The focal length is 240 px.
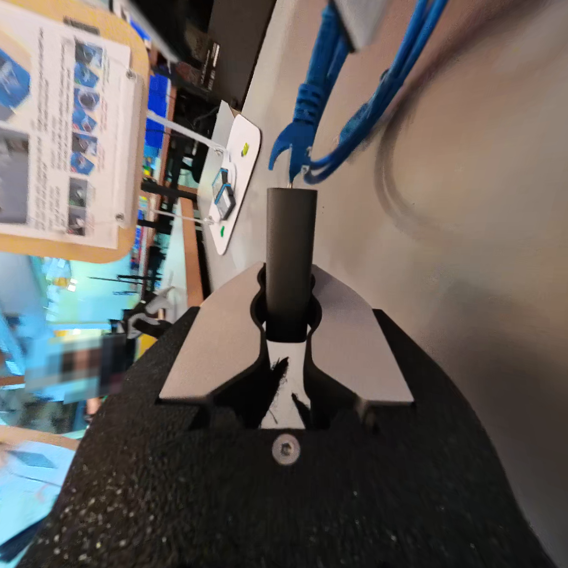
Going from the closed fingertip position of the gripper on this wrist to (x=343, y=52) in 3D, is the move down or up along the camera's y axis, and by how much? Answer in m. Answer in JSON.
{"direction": "up", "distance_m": 0.066}

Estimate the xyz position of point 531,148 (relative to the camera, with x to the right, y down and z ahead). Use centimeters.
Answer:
(11.0, -6.0, 10.6)

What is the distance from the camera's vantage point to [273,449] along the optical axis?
50mm

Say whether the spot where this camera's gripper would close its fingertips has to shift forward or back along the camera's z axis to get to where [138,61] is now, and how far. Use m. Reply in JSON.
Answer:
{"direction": "forward", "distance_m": 0.191}

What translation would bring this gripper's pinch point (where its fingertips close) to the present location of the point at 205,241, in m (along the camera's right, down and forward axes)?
(-0.191, -0.093, 0.437)

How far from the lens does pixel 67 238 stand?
1.156ft

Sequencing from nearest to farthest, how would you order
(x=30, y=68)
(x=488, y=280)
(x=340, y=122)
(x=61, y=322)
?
(x=488, y=280) < (x=340, y=122) < (x=30, y=68) < (x=61, y=322)

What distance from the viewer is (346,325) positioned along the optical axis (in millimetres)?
86

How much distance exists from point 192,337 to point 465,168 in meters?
0.157

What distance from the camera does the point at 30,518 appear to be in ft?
13.678

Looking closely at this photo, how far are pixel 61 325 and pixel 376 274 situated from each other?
676.9 centimetres

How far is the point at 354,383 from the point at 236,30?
0.619m

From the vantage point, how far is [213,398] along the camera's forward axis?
0.063 m

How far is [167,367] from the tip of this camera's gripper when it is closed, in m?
0.088

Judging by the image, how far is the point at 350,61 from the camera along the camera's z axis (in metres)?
0.206

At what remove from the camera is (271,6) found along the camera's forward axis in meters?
0.410

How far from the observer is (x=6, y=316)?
14.504 feet

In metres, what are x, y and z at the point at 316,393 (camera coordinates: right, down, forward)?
(0.010, 0.034, 0.073)

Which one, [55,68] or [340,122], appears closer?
[340,122]

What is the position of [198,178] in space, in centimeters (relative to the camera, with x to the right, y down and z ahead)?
(-74.6, -92.8, 209.0)

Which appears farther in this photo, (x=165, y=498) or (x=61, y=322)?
(x=61, y=322)

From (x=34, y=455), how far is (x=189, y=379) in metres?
0.371

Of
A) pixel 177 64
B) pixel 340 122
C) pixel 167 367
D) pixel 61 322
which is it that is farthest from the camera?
pixel 61 322

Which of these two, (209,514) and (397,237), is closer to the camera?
(209,514)

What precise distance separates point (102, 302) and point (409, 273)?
604.8 cm

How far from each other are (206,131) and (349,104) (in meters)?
1.969

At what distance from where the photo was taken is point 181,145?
161.2 centimetres
